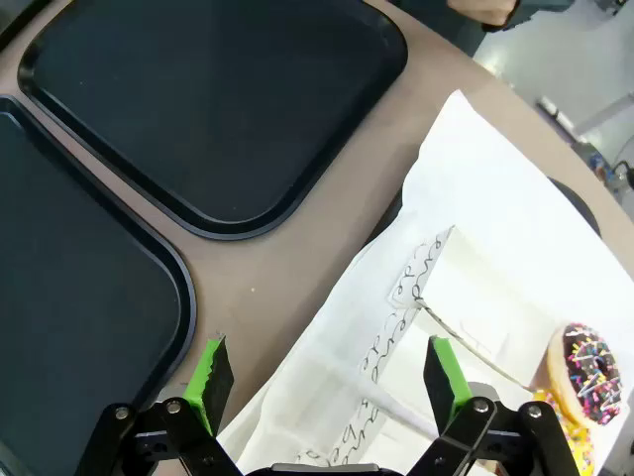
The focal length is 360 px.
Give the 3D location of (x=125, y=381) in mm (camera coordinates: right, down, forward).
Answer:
(-101, 71, 169)

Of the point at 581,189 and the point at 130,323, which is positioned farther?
the point at 581,189

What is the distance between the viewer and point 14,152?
19.1 centimetres

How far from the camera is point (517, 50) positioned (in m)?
0.995

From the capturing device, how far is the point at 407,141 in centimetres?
23.8

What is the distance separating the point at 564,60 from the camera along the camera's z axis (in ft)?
3.236

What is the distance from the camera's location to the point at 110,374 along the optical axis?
0.170 meters

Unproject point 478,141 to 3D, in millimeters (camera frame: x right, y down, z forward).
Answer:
(116, -75, 224)

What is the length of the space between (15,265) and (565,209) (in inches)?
15.01

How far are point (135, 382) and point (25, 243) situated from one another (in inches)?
4.61

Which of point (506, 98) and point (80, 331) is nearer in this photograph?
point (80, 331)

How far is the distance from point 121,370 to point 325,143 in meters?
0.183

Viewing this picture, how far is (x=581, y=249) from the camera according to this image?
0.216 meters

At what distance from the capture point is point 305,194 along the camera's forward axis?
0.216 meters

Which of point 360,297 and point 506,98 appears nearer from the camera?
point 360,297

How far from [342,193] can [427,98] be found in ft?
0.345

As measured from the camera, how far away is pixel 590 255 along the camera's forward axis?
8.49 inches
